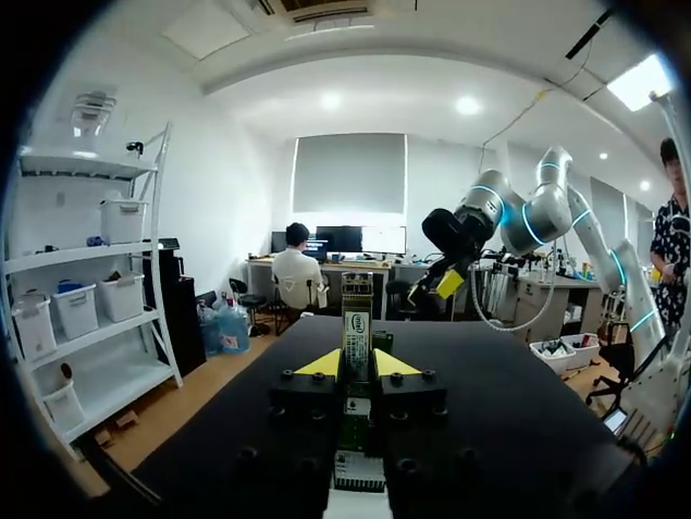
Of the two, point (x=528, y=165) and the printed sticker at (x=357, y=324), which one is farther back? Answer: point (x=528, y=165)
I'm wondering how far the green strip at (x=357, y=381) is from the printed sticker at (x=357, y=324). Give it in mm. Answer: 31
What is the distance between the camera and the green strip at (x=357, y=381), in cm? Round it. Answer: 11
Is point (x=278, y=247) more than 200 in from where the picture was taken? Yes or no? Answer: No
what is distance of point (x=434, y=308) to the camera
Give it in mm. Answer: 2679
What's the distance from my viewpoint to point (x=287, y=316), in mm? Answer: 2690
